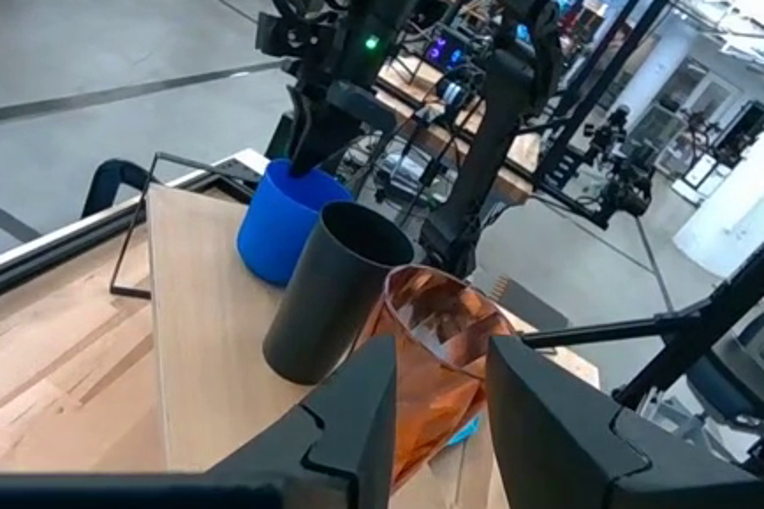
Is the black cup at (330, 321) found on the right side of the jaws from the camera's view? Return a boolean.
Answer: false
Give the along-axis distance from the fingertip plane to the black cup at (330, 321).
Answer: The approach depth from the fingertips to the black cup at (330, 321) is about 27.2 cm.
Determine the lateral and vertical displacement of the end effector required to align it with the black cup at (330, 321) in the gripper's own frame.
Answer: To line the gripper up with the black cup at (330, 321) in its own frame, it should move 6.0 cm left and 12.2 cm down.
